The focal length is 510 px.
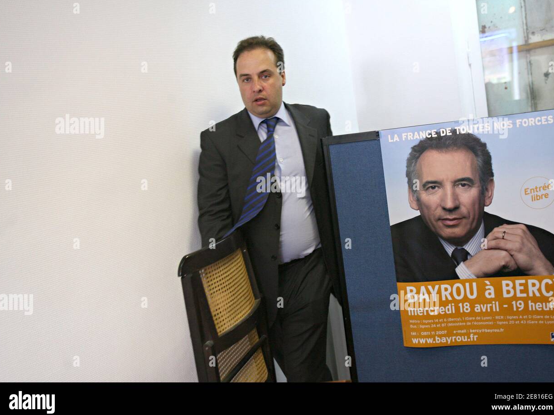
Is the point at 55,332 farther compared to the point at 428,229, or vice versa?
the point at 428,229

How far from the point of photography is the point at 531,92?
3314 millimetres

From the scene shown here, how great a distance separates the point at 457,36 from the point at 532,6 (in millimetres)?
502

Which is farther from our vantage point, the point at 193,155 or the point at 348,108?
the point at 348,108

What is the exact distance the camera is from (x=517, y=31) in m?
3.31

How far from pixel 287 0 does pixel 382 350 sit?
2131mm

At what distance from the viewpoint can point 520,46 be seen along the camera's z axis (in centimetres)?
332

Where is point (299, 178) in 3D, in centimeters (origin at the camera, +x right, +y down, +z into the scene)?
(9, -12, 203)

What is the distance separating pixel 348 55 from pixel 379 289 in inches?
89.5

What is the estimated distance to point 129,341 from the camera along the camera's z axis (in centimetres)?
160

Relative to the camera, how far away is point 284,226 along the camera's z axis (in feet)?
6.61

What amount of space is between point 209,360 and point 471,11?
2978mm

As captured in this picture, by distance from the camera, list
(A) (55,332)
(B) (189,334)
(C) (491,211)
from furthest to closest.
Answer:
(B) (189,334)
(C) (491,211)
(A) (55,332)

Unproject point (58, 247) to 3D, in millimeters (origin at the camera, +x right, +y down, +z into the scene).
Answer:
(-594, 108, 1387)

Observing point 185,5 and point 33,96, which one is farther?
point 185,5

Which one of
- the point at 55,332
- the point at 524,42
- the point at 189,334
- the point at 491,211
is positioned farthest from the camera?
the point at 524,42

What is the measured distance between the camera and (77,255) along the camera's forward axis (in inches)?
56.8

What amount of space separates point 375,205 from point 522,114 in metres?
0.53

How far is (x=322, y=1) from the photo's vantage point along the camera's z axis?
337 centimetres

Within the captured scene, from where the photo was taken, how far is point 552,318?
1.58 metres

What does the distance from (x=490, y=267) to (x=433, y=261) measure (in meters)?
0.18

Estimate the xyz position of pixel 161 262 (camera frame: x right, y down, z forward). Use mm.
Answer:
(-406, 193, 1798)

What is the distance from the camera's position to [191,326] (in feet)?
4.55
